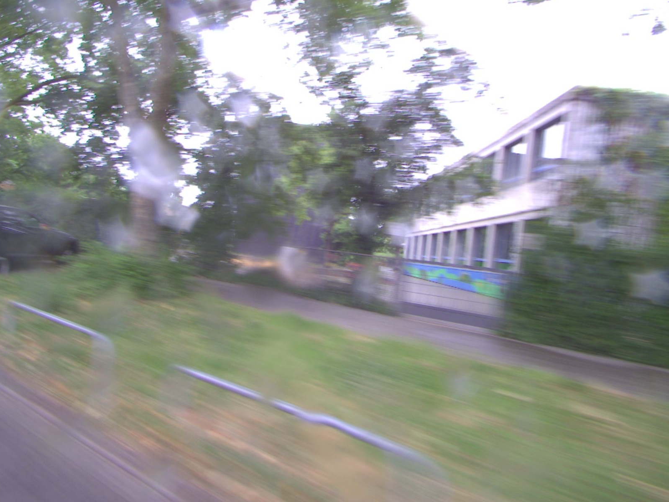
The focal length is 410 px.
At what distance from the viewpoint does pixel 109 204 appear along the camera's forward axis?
15771mm

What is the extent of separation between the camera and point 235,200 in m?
12.2

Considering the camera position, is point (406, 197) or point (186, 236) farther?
point (186, 236)

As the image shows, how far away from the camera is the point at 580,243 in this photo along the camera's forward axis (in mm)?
7621

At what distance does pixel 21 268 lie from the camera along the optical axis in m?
11.1

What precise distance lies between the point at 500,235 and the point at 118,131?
17942 mm

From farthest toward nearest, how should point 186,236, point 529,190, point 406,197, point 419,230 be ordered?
point 419,230
point 529,190
point 186,236
point 406,197

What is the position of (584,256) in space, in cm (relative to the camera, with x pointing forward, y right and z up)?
(730, 448, -10)

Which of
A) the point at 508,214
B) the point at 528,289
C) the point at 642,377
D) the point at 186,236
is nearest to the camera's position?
the point at 642,377

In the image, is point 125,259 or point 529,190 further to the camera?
point 529,190

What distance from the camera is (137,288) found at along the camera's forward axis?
8.07m

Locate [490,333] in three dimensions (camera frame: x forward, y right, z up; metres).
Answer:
(8.34, 3.20, -1.62)

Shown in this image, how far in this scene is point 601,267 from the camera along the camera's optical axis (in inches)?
287

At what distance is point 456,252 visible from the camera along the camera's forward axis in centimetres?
2570

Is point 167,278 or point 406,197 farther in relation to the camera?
point 406,197

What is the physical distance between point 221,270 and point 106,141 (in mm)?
8221

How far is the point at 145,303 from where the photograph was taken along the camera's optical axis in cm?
782

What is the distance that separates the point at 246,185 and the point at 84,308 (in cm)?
867

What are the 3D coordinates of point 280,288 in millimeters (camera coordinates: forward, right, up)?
(11181, -1456, -966)

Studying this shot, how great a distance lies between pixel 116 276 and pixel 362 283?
5511 mm

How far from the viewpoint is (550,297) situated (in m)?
7.76

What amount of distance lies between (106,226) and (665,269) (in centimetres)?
1705

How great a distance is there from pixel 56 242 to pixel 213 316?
6805 millimetres
